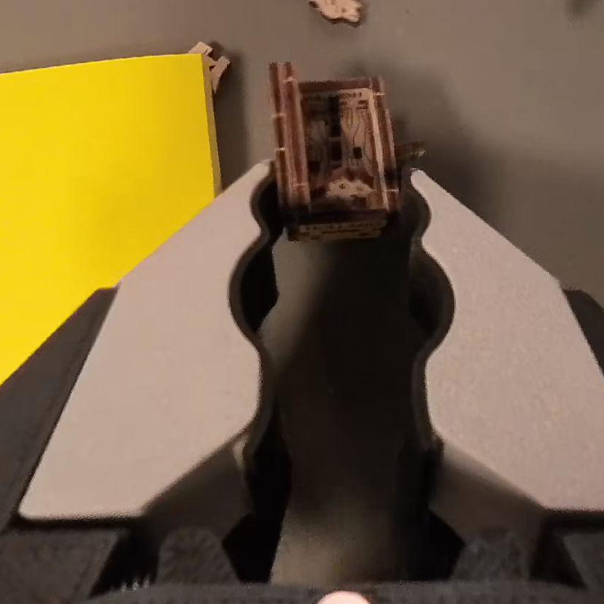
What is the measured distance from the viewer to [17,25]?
0.158m

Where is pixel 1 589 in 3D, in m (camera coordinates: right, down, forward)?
(-0.028, 0.027, 0.063)

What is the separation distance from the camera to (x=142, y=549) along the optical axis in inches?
2.68

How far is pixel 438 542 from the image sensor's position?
140 mm

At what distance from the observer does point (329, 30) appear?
0.157m

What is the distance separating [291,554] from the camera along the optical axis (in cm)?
14.1

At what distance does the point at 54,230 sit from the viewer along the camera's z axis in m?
0.143

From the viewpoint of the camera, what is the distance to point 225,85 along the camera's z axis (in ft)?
0.509

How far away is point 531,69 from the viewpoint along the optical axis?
155 millimetres

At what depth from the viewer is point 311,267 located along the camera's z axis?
0.149 m
